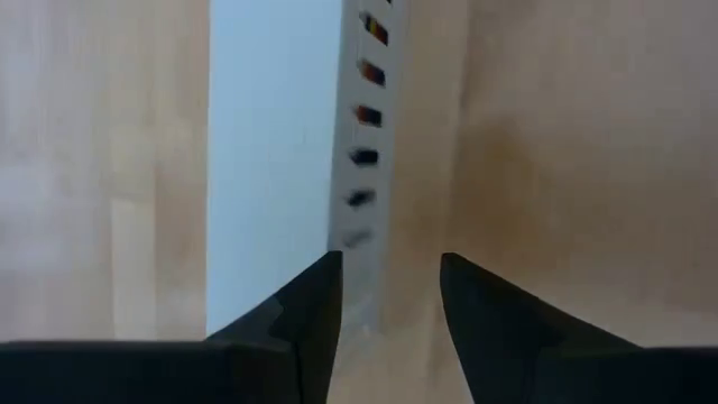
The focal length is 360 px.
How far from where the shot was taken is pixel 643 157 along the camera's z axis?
4.57 inches

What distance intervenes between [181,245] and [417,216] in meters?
0.145

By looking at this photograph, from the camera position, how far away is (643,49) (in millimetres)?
113

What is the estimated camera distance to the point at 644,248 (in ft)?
0.387

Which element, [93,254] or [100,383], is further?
[93,254]

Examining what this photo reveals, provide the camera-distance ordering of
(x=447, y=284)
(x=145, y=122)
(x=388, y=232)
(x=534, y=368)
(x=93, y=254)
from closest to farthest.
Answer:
(x=534, y=368) < (x=447, y=284) < (x=388, y=232) < (x=145, y=122) < (x=93, y=254)

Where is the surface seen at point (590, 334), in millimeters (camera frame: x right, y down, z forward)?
(38, 22, 60)

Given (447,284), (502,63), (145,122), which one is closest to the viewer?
(447,284)

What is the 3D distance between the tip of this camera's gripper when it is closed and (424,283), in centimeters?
4.7

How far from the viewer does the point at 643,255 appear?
0.118 meters

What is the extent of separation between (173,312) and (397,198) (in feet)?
0.535

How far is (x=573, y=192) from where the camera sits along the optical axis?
0.125 meters

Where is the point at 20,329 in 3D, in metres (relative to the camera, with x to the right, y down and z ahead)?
(-0.293, 0.106, 0.309)

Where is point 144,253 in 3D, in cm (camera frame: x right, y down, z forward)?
(-13.8, 3.0, 22.8)

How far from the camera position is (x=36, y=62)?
0.257m

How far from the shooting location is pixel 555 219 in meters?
0.128

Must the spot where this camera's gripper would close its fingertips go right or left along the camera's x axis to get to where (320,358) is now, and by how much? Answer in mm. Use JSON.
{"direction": "left", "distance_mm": 19}

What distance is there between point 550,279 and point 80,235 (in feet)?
0.976

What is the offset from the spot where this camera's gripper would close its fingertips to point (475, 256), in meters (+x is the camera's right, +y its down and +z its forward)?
(0.034, 0.001, 0.032)

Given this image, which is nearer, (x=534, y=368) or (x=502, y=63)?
(x=534, y=368)

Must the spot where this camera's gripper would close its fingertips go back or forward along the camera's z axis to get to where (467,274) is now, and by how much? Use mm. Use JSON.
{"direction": "back", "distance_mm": 21}

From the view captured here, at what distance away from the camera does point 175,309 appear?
0.220 meters

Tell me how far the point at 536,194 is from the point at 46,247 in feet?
1.123

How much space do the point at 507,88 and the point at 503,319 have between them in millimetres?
92

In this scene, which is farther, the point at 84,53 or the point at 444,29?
the point at 84,53

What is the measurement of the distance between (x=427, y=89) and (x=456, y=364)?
0.368 ft

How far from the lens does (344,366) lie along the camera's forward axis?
0.565 feet
